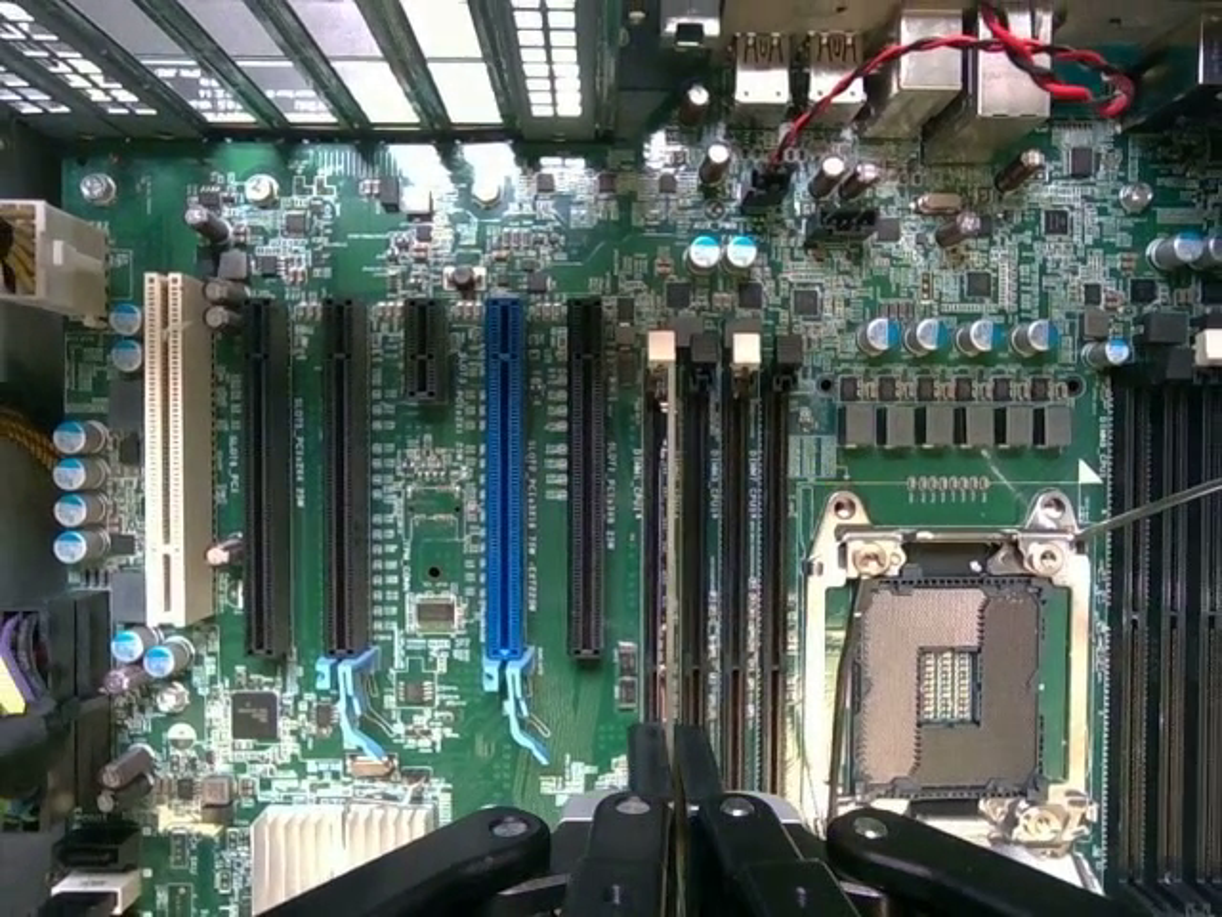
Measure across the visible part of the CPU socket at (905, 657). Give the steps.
Real size: about 7.8 cm
Endpoints: (805, 649), (1090, 673)
Size in pixels = sqrt((1090 - 805)^2 + (673 - 649)^2) = 286 px
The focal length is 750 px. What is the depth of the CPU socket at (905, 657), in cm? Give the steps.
Distance from the camera = focal length * real size / size in pixels = 750 * 7.8 / 286 = 20.5 cm
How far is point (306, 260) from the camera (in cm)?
19.5
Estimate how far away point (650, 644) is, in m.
0.197
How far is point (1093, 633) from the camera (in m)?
0.199
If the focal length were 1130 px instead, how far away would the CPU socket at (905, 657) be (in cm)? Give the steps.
Distance from the camera = focal length * real size / size in pixels = 1130 * 7.8 / 286 = 30.8 cm
